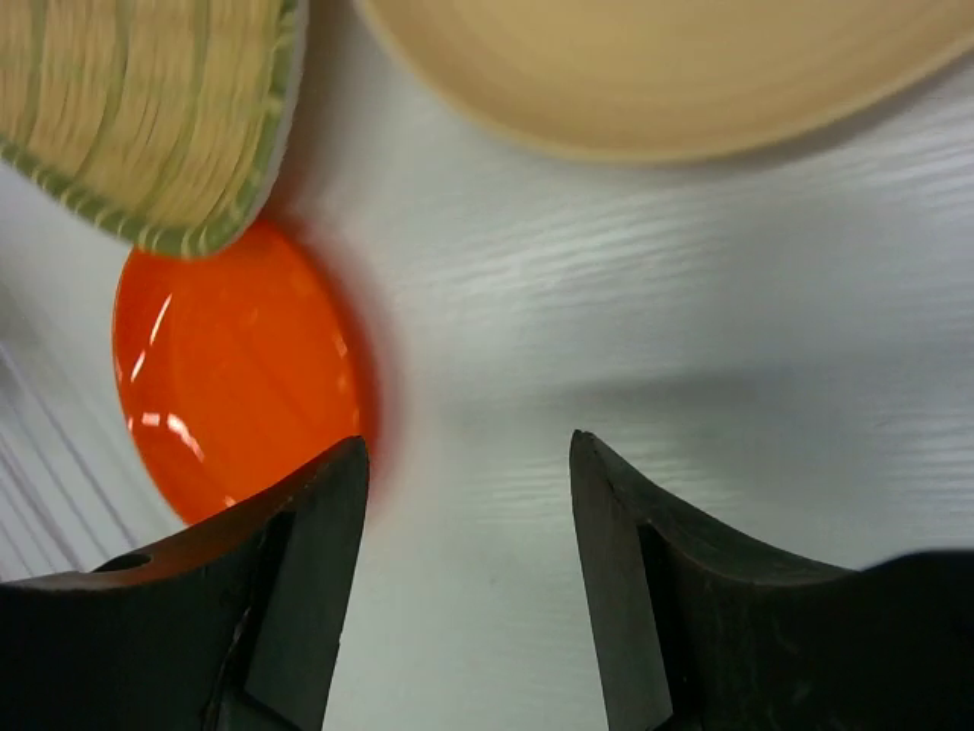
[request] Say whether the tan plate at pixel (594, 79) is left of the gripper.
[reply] Nope.
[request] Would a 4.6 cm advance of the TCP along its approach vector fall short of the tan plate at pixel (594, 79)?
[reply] Yep.
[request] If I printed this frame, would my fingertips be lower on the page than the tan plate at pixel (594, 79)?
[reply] Yep.
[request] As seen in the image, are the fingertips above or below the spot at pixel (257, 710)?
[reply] Above.
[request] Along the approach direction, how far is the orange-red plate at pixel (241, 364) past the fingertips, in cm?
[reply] Approx. 8.1 cm.
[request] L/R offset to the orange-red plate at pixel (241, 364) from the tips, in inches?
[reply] 3.8 in to the left.
